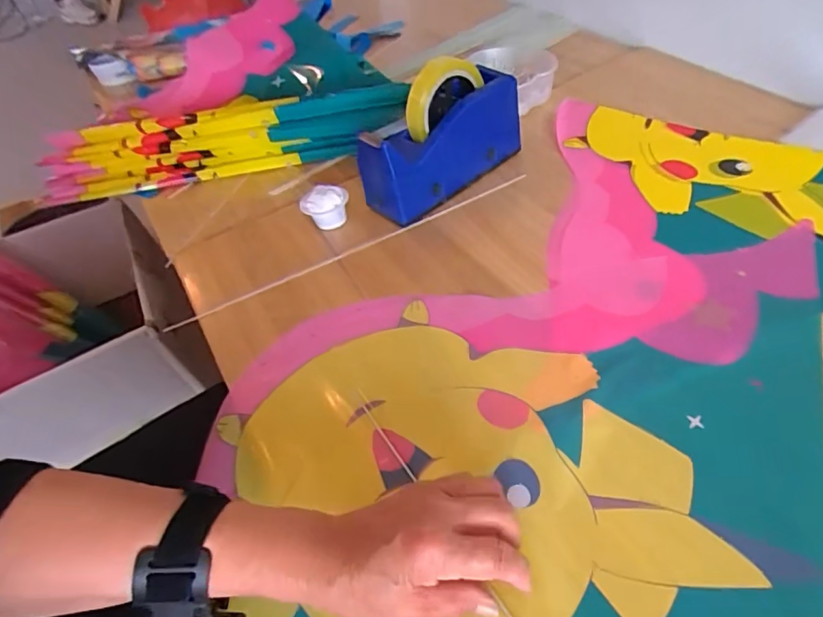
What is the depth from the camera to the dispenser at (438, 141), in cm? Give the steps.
Edge pixels: (362, 184), (516, 80)
Real size parallel to the image plane ≈ 21.2 cm
Apparent size = sqrt((516 - 362)^2 + (184 - 80)^2) = 186 px
Focal length ≈ 490 px
Depth = focal length * real size / apparent size = 490 * 21.2 / 186 = 55.8 cm
